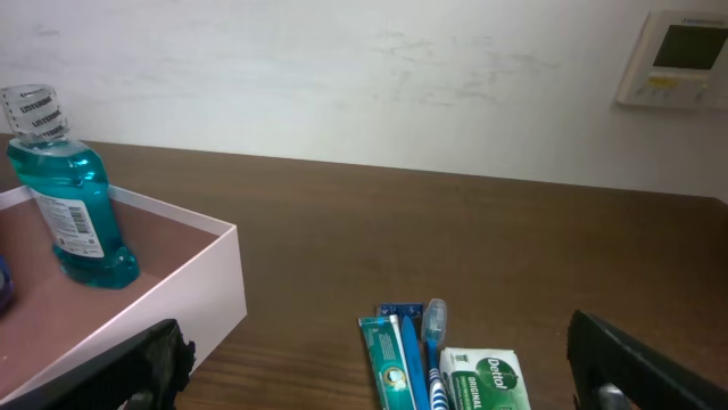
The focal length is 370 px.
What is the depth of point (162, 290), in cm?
21.9
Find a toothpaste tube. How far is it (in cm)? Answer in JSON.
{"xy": [380, 328], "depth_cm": 30.5}
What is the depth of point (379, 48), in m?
0.549
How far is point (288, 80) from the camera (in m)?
0.579
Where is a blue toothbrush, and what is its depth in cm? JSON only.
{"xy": [436, 313], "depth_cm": 30.6}
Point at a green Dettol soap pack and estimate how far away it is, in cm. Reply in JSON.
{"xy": [481, 370], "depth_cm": 25.1}
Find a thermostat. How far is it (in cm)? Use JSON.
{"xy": [676, 74], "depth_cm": 53.4}
